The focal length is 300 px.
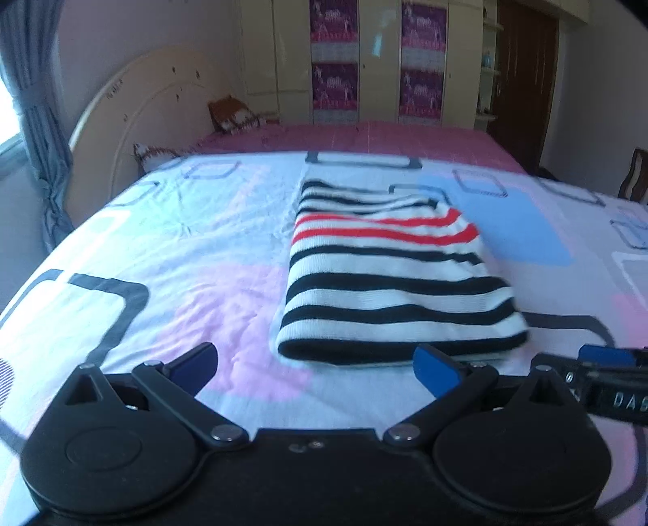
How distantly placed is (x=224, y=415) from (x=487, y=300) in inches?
9.41

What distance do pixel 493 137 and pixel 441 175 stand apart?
286.8cm

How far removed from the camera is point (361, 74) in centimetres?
205.6

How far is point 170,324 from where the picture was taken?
269 mm

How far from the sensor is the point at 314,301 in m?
0.239

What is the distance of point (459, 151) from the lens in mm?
1389

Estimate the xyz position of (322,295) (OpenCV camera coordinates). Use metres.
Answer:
(0.004, 0.018, 0.243)

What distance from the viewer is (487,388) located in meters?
0.076

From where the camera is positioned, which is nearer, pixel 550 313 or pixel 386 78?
pixel 550 313

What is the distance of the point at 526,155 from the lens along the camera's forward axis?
264.1 cm

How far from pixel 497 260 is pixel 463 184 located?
9.57 inches

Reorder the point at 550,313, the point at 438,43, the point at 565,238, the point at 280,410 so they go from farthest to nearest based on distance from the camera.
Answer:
the point at 438,43 > the point at 565,238 > the point at 550,313 > the point at 280,410

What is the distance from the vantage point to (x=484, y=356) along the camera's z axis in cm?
22.5

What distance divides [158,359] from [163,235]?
214mm

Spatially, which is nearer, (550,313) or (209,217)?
(550,313)

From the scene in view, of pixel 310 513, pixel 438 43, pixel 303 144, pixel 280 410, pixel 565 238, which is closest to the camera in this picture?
pixel 310 513

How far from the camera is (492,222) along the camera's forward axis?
1.362 feet

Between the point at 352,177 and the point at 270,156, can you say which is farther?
the point at 270,156

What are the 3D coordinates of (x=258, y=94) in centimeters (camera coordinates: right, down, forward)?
(-50.7, -153.2, 221.7)

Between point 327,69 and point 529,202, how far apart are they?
222.1cm

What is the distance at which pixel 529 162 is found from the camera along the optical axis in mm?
2694

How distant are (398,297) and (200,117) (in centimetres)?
171.0

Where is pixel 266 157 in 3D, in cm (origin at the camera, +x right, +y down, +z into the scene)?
(-11.4, -25.8, 63.1)
